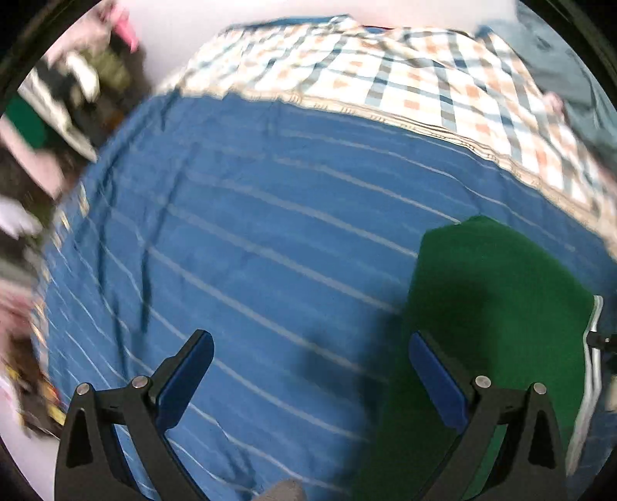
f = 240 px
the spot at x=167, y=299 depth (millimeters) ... 269
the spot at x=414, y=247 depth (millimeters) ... 260
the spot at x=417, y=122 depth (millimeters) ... 332
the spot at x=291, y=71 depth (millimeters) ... 423
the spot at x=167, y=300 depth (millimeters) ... 269
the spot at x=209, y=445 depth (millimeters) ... 191
